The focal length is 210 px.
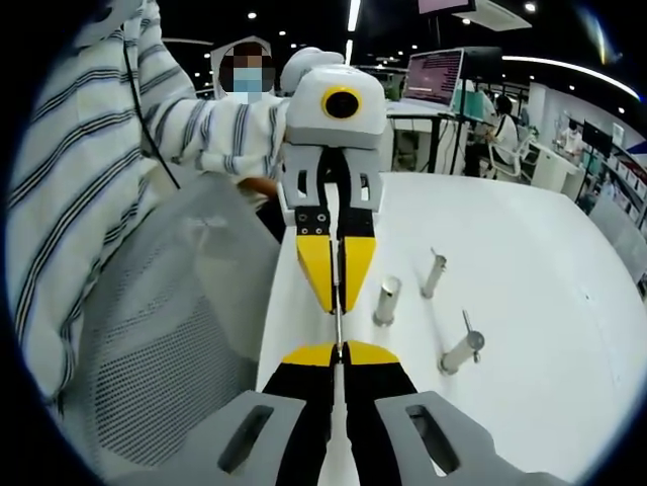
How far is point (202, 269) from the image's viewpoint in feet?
0.700

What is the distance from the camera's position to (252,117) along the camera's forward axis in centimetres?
20.7

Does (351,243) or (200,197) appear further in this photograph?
(200,197)

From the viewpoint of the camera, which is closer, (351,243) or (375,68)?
(351,243)

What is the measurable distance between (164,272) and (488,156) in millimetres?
2504

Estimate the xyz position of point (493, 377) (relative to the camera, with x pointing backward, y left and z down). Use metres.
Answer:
(-0.155, -0.179, 0.144)

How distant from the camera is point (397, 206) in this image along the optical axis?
41.5 cm

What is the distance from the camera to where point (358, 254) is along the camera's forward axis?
0.134 m

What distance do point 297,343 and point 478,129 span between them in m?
2.708

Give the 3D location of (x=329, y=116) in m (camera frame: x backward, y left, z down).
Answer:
(-0.132, 0.003, -0.093)

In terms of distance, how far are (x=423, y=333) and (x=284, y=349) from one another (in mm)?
155

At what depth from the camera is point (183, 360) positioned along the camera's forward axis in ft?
0.506

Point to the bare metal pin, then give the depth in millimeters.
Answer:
(384,300), 197 millimeters

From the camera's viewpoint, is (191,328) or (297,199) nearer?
(297,199)

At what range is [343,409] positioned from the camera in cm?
15.9

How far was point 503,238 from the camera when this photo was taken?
32.6 cm

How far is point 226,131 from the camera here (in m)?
0.211

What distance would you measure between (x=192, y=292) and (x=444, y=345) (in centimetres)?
28.4
